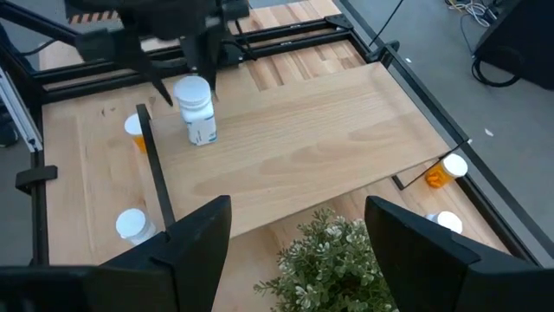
Question: How far laterally do the gripper fingers have to travel to be aligned with the white bottle at (196, 110)?
[A] 10.0 centimeters to the left
[B] 10.0 centimeters to the right
Answer: [A] 10.0 centimeters to the left

Question: What's the remaining forward stroke to the white bottle at (196, 110)?
[A] 45.3 centimeters
[B] 16.2 centimeters
[C] 32.2 centimeters
[D] 22.8 centimeters
Answer: [D] 22.8 centimeters

